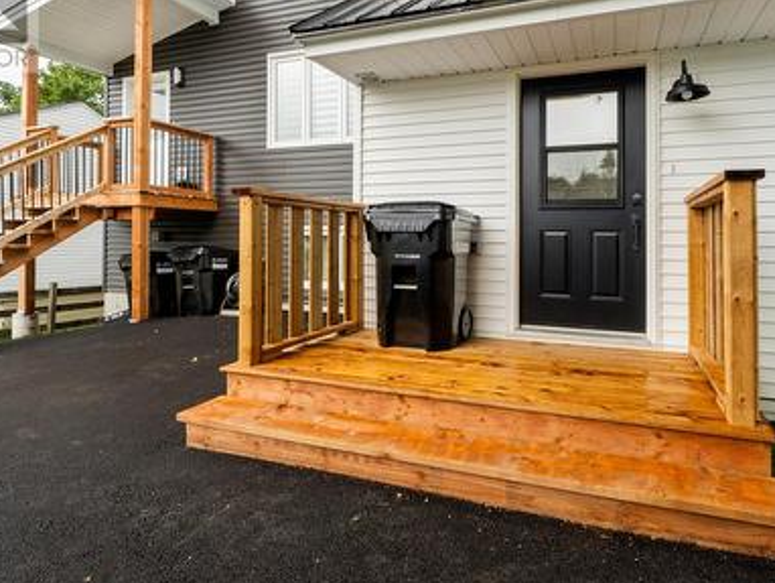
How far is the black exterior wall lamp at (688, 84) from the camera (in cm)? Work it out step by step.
Edge pixels: (666, 92), (710, 92)
Actual size ≈ 29.8 cm
Size in pixels = 710 - 666 = 44 px
Focal length ≈ 480 px
Depth = focal length * actual size / size in pixels = 480 * 29.8 / 44 = 325.1 cm
